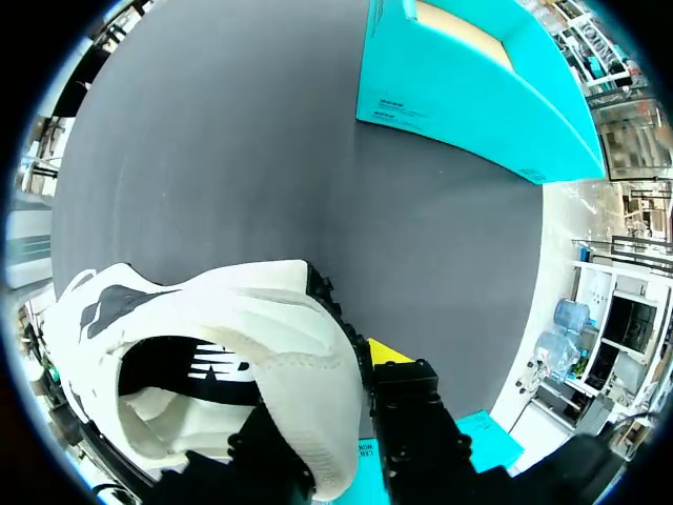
**Question:** camera to the point at 482,299 distance pls
In inches, please. No need to be exact.
**Answer:** 10 inches

**Question:** camera to the point at 371,97 distance pls
In inches, please. No need to be exact.
**Answer:** 6 inches

**Question:** camera to the point at 183,248 distance pls
In inches, please. No need to be exact.
**Answer:** 7 inches

